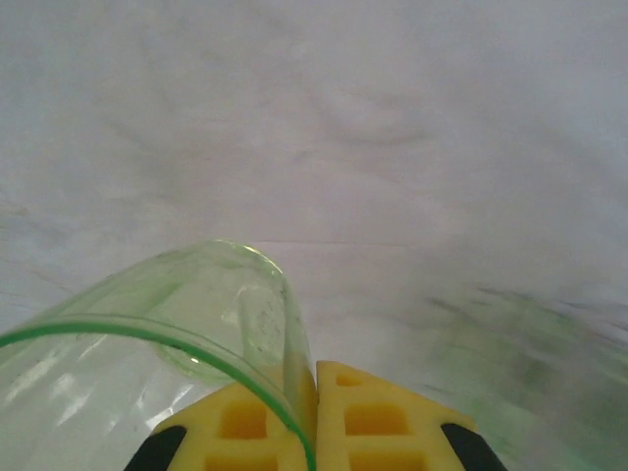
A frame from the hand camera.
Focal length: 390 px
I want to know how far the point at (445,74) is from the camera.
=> about 231 mm
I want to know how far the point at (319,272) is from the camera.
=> about 226 mm
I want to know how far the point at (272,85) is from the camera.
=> about 199 mm
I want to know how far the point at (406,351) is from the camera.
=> about 257 mm
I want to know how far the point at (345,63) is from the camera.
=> about 210 mm
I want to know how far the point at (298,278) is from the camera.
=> about 223 mm
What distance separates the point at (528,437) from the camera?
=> about 312 mm
